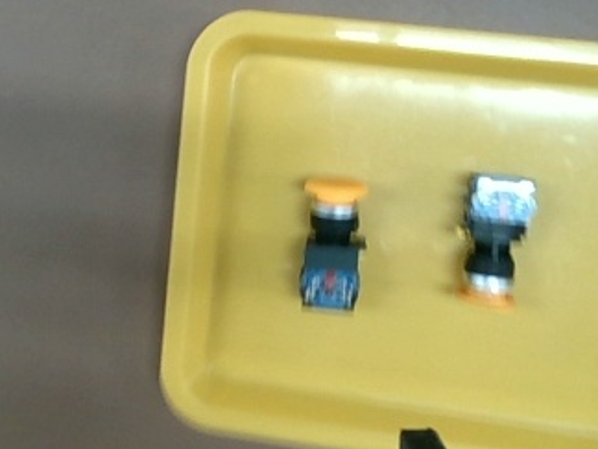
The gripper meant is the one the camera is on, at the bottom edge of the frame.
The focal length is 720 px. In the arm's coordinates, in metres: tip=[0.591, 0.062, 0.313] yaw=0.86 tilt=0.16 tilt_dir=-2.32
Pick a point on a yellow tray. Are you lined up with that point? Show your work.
Yellow tray: pixel (587, 387)
Where the gripper would land: (289, 223)
Error right in the picture: about 0.189 m
Error up in the picture: about -0.103 m
Picture right, in the arm's axes = (cos(yaw), sin(yaw)) = (cos(0.86), sin(0.86)) = (0.652, 0.758)
Picture up, in the arm's axes = (-sin(yaw), cos(yaw)) = (-0.758, 0.652)
Move = error right * picture right + error up * picture up = 0.189 * (0.652, 0.758) + (-0.103) * (-0.758, 0.652) = (0.201, 0.076) m
Goal = tip + move = (0.591, 0.062) + (0.201, 0.076) = (0.792, 0.138) m
Distance to move = sqrt(0.201^2 + 0.076^2) = 0.215 m
Lined up (within 0.02 m)? 0.215 >= 0.02, so no
